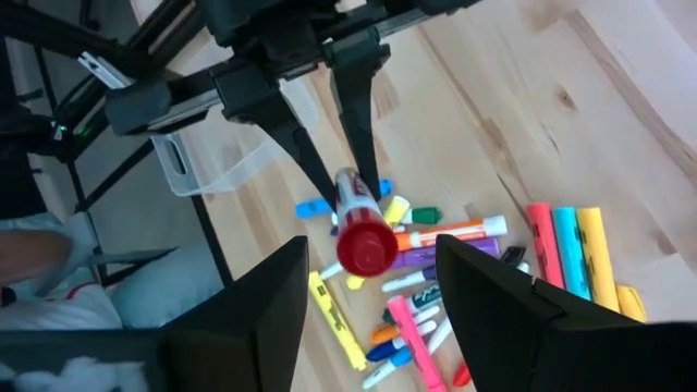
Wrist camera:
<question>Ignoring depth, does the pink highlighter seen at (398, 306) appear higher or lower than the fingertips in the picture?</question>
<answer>lower</answer>
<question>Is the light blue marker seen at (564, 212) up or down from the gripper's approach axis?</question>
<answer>down</answer>
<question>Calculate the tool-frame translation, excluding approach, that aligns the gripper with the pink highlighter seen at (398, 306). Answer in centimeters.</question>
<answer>right 3.9 centimeters / down 17.2 centimeters</answer>
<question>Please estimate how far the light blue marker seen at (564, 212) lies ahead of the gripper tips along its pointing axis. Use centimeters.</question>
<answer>approximately 18.4 centimeters</answer>
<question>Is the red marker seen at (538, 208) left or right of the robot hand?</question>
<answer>right</answer>
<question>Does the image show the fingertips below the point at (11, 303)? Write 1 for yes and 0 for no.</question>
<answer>0</answer>
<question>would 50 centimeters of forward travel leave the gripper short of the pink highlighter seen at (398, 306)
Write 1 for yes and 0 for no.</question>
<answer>0</answer>
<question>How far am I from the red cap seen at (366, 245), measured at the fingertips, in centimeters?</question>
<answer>approximately 0.8 centimeters</answer>
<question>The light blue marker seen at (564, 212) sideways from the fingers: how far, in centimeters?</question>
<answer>right 17.7 centimeters</answer>
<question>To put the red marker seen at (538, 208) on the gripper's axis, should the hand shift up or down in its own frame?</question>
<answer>down</answer>
